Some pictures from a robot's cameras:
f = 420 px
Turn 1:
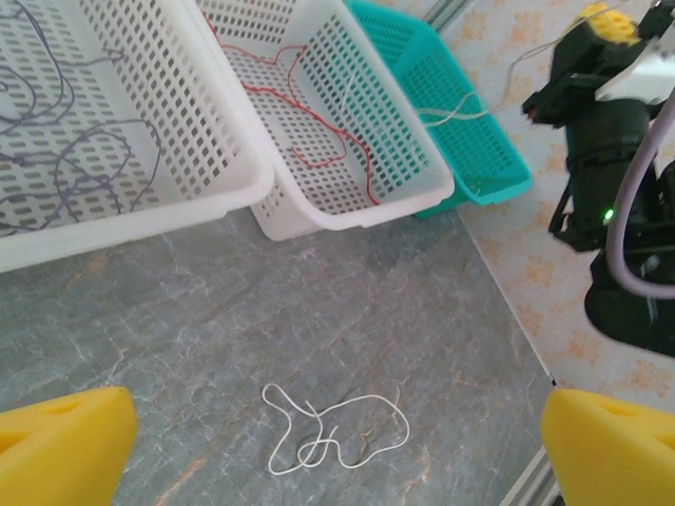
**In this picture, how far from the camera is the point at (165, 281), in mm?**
344

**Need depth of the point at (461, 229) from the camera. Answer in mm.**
684

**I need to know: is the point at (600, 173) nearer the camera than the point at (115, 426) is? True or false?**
False

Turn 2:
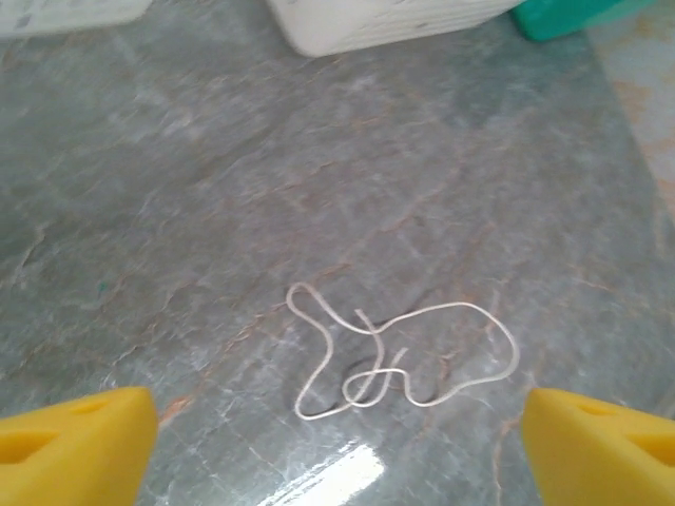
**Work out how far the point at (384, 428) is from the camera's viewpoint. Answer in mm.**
230

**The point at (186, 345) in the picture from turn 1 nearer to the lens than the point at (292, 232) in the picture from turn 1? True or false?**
True

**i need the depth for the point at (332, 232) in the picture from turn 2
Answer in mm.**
244

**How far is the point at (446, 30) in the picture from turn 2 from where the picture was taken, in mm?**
319

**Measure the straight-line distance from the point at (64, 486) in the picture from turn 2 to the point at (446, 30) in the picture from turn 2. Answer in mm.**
355

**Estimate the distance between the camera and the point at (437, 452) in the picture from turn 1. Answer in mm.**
432

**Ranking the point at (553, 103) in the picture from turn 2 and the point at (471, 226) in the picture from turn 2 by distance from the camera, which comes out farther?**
point at (553, 103) in the picture from turn 2

